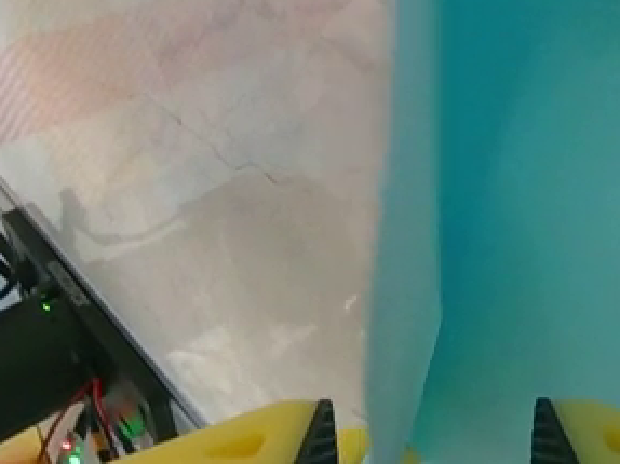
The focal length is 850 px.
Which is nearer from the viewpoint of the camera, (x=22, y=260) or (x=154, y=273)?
(x=154, y=273)

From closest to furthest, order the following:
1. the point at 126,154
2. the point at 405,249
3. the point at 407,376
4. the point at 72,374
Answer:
the point at 405,249 < the point at 407,376 < the point at 126,154 < the point at 72,374

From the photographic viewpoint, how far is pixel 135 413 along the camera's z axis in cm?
44.3

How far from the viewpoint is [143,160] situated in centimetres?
29.9

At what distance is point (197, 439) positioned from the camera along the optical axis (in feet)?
0.274

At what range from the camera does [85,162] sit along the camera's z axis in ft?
1.196

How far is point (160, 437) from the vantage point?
0.423m

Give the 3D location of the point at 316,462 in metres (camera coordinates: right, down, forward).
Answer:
(0.001, 0.022, 0.086)

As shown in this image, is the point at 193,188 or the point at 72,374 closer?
the point at 193,188

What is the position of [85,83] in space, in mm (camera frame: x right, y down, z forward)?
(-81, -55, 319)

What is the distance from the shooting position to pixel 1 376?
1.464 ft

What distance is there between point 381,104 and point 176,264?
0.169 m

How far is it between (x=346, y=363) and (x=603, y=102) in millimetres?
127

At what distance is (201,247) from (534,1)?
18.4 centimetres

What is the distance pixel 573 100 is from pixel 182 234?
7.63 inches

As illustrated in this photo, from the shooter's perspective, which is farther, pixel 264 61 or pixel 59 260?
pixel 59 260

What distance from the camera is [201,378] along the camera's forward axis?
13.75 inches

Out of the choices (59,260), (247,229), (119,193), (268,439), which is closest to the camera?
(268,439)

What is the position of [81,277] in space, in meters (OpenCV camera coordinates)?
(-0.118, 0.022, 0.467)

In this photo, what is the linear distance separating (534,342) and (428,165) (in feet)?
0.123

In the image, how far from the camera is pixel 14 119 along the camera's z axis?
451 millimetres

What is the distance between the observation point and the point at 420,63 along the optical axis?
14.5cm

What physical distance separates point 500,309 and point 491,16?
0.189ft
